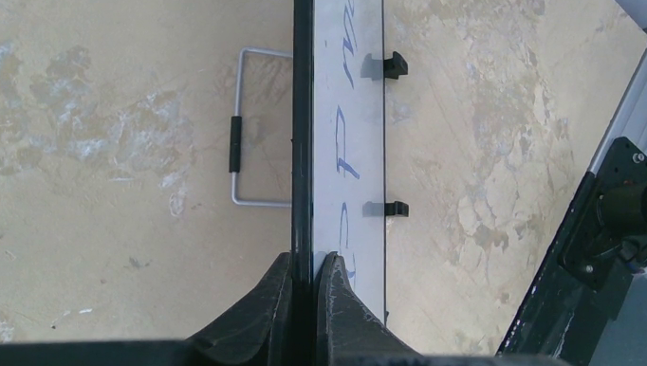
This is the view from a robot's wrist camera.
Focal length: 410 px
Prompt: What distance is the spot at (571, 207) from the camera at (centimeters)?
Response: Roughly 49.9 cm.

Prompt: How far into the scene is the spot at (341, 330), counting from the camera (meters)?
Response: It's about 0.079 m away.

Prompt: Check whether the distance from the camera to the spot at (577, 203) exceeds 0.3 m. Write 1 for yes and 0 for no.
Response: 1

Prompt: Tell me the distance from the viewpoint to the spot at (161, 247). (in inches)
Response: I'd estimate 14.2 in.

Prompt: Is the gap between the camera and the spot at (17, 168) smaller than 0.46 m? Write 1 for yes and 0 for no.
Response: 1

